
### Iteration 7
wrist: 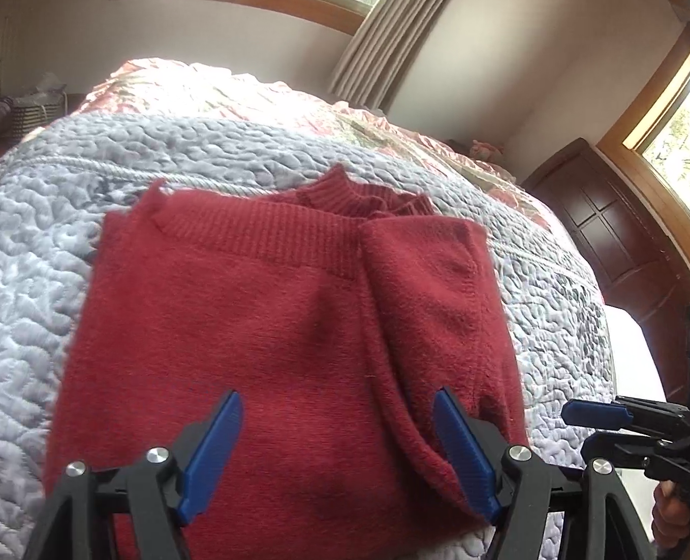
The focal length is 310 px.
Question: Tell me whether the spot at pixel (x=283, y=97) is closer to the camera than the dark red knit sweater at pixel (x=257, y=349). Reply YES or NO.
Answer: NO

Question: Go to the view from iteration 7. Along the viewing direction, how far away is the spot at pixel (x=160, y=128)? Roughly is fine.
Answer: 28 cm

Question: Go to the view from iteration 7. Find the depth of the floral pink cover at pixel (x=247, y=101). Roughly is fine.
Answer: 87 cm


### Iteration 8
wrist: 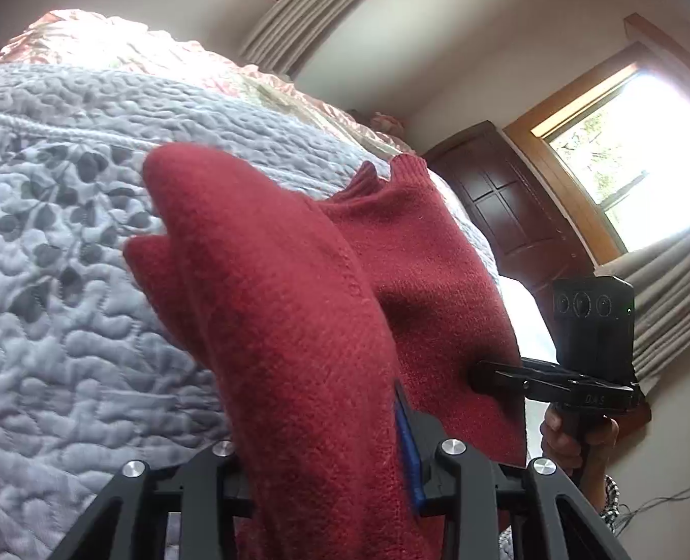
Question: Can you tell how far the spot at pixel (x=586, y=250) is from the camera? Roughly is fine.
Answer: 113 cm

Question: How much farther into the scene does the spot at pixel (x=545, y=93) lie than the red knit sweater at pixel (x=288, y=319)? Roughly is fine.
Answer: 128 cm

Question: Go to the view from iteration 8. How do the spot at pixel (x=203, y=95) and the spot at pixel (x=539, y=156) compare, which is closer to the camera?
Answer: the spot at pixel (x=203, y=95)

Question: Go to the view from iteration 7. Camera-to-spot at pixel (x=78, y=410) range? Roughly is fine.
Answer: 10 cm

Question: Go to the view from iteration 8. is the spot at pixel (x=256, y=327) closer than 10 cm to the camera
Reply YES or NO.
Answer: YES

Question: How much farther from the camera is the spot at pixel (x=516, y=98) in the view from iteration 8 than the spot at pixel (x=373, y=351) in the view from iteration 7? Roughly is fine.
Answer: 129 cm

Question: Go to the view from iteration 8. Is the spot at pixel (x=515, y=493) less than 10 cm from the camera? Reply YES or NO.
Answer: YES

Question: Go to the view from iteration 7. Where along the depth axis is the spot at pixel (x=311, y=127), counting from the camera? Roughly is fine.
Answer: 93 cm

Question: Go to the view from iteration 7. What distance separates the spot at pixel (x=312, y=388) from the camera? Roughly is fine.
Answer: 19 cm

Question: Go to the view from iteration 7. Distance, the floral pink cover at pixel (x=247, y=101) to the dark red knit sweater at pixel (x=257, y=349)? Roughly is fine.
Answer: 97 cm

